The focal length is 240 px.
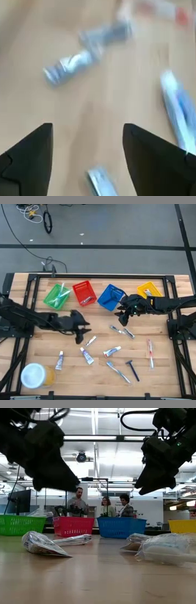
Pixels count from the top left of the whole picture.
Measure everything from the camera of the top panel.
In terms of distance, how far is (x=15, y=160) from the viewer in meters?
0.069

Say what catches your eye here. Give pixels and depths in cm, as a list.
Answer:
- tube (106, 195): 19.7 cm

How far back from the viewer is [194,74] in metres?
0.343

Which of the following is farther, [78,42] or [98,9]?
[98,9]

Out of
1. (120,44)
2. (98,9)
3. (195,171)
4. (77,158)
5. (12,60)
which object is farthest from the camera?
(98,9)

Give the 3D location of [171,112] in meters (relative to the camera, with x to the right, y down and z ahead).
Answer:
(0.079, 0.015, 0.273)

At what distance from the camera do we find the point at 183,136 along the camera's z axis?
25.8cm

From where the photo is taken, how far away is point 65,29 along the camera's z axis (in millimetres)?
324

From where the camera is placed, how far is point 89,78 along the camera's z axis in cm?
28.1

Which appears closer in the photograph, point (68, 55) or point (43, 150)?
point (43, 150)

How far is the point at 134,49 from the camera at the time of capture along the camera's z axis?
13.37 inches

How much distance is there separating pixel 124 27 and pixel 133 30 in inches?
1.16

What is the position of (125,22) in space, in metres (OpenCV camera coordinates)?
(0.039, -0.108, 0.347)

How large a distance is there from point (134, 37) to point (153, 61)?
0.157ft

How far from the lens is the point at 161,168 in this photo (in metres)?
0.075

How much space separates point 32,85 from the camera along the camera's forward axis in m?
0.252

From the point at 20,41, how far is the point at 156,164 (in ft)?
0.836

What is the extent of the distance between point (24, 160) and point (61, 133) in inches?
6.34
